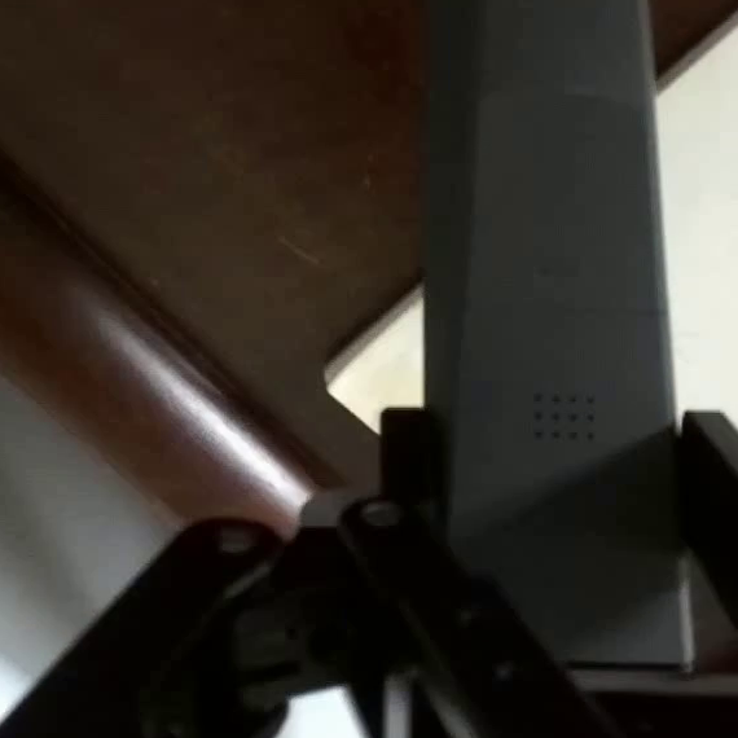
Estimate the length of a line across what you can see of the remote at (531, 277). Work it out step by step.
Physical size ≈ 4.2 cm
Edge pixels: (425, 285), (665, 268)
Apparent size = √((665 - 425)² + (285 - 268)²) = 241 px
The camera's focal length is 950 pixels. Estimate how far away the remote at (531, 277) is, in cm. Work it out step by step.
Distance from the camera = focal length · physical size / apparent size = 950 · 4.2 / 241 = 16.6 cm
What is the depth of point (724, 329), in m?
0.28
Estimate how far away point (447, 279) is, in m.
0.17
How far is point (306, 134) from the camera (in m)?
0.26
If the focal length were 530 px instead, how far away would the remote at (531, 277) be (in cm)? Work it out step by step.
Distance from the camera = focal length · physical size / apparent size = 530 · 4.2 / 241 = 9.2 cm
